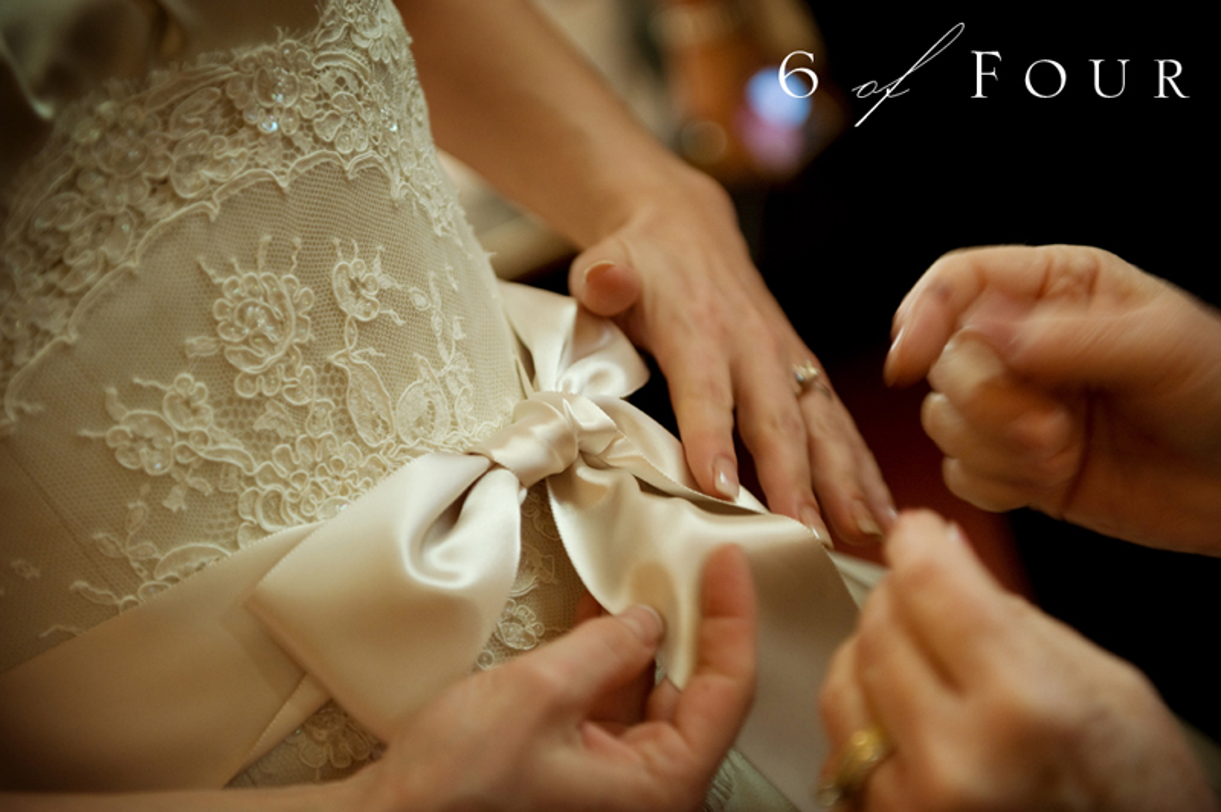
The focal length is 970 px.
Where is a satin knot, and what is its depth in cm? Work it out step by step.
Location: (548, 435)
Opposite edges: (472, 452), (609, 417)
Size in the image = √((609 − 472)² + (452 − 417)²) = 141 px
True size ≈ 6.5 cm
Depth = focal length × true size / size in the image = 970 × 6.5 / 141 = 44.7 cm
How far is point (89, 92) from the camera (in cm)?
37.4
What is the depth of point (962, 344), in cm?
44.3
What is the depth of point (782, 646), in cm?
41.8
